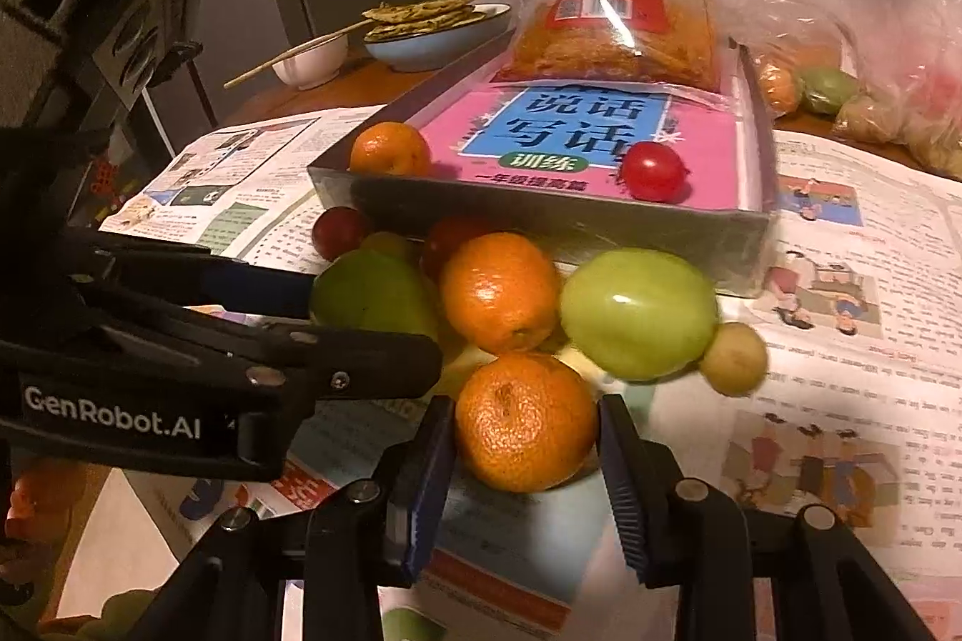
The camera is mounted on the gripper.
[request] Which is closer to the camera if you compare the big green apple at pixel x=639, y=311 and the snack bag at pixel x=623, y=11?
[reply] It looks like the big green apple is nearer.
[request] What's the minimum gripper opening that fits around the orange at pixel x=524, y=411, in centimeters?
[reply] Approximately 3.7 centimeters.
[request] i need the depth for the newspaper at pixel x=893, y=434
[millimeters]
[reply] 108 millimeters, roughly.
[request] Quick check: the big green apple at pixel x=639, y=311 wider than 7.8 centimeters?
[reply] no
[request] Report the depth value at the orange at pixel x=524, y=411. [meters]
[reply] Somewhere near 0.104 meters.
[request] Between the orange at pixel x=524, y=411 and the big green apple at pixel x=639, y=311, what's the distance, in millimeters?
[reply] About 45 millimeters apart.
